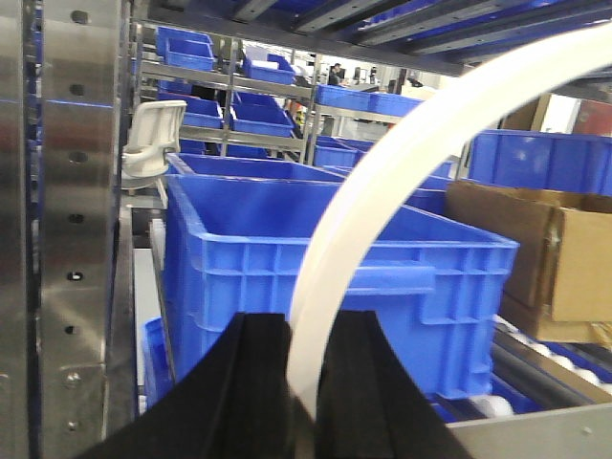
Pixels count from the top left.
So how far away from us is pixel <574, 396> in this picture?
approximately 50.4 cm
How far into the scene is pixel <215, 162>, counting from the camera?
approximately 117.3 cm
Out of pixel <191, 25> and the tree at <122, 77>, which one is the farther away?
I don't see any tree in this image.
